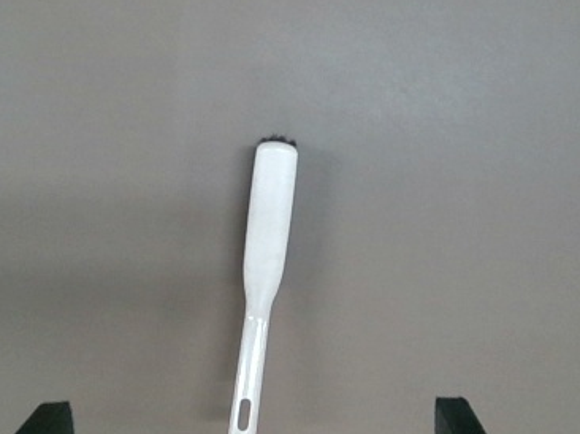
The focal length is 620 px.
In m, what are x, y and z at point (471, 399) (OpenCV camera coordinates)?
(0.188, 0.189, 0.643)

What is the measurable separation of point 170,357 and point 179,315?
0.146ft

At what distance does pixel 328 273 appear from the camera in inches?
24.46

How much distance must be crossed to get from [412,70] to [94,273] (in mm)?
375

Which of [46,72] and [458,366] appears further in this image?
[458,366]

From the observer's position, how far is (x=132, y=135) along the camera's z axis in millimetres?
599

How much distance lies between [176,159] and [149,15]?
0.463 feet

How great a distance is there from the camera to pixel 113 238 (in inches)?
24.19

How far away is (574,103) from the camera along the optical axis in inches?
23.50

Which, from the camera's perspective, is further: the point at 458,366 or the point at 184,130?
the point at 458,366

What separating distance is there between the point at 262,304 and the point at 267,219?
0.263 ft

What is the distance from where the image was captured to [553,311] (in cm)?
62.9

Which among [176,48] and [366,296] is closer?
[176,48]

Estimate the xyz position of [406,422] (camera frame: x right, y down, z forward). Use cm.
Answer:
(12.1, 21.3, 64.5)

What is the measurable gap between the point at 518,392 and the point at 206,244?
35.7 centimetres

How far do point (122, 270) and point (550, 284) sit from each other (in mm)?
433

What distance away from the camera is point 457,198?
0.610 metres

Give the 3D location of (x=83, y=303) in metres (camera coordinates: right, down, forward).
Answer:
(-0.208, 0.087, 0.624)

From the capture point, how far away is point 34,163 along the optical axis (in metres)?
0.602

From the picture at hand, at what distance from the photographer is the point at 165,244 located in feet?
2.021

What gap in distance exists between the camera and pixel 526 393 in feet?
2.106
